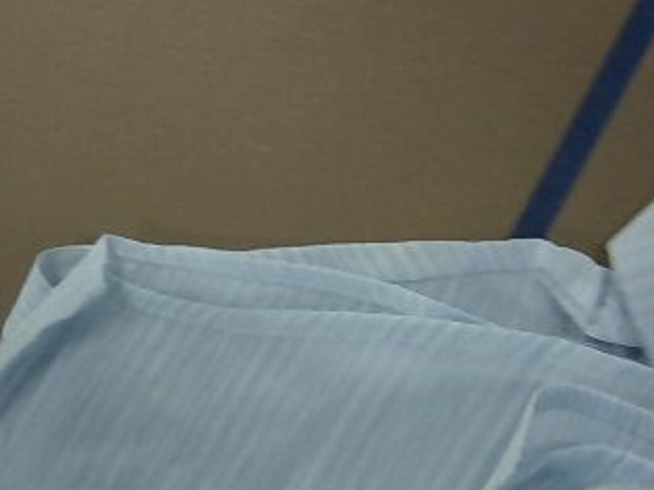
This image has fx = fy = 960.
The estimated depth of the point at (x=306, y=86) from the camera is 0.318 m.
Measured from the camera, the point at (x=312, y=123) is 0.316 m away.
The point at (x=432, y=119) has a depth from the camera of 0.308 m.
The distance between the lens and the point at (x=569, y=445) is 0.291 m.
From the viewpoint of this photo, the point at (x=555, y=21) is 0.303 m away.
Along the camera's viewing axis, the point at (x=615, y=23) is 0.301 m out.
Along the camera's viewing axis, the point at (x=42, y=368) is 0.328 m out.
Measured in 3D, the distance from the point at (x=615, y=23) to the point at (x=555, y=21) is 0.018 m.
